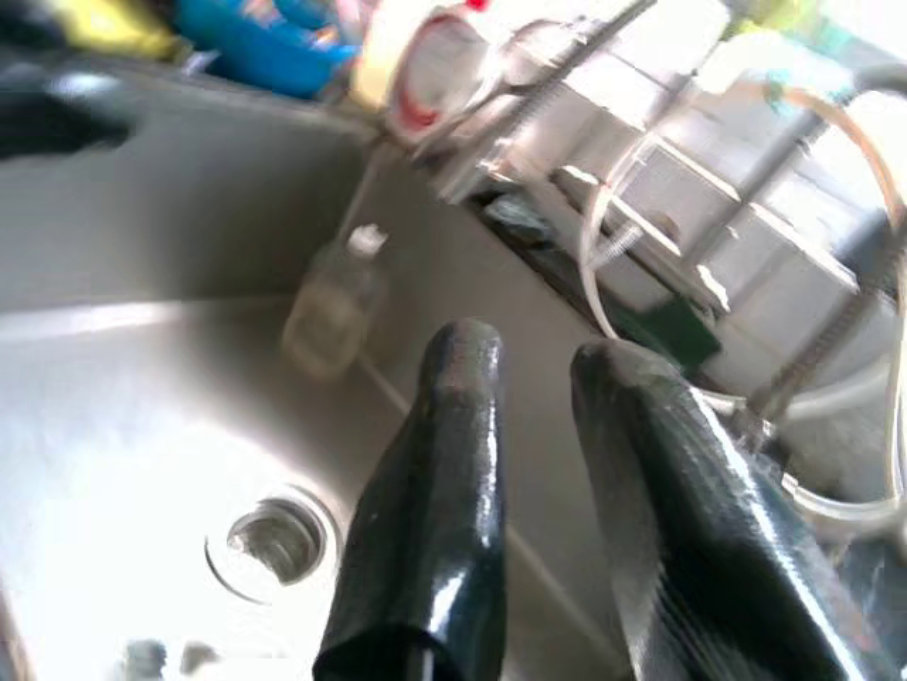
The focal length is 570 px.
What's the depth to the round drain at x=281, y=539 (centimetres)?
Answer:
45.0 cm from the camera.
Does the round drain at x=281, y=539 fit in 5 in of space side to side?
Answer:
Yes.
